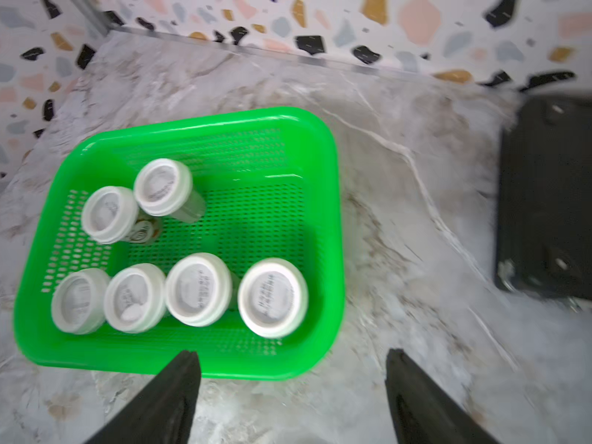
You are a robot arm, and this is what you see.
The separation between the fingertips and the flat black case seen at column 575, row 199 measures 31.3 cm.
